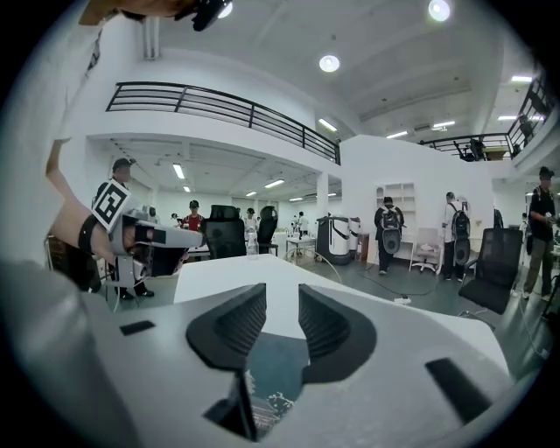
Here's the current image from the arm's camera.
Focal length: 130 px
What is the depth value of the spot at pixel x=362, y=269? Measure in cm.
237.9cm
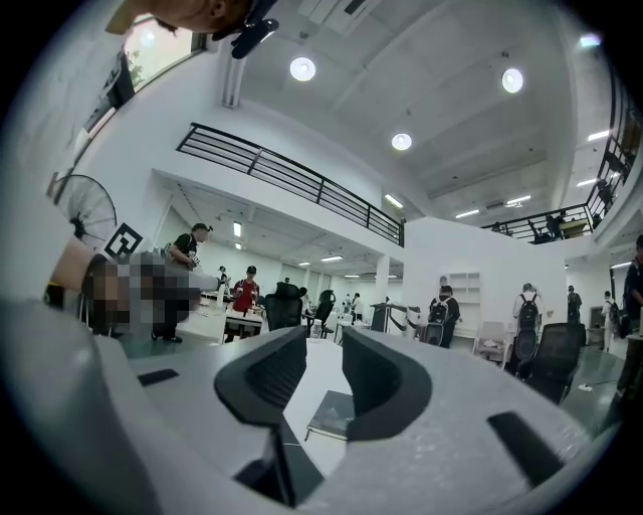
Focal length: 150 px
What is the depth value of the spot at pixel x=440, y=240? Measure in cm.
331.9cm
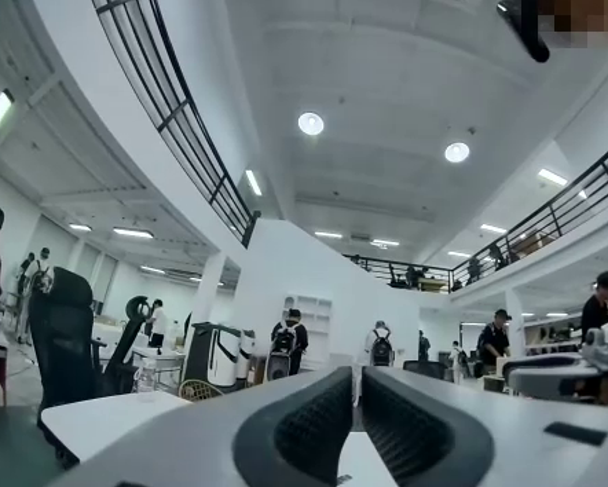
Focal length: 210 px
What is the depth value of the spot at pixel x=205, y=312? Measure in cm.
335.9cm
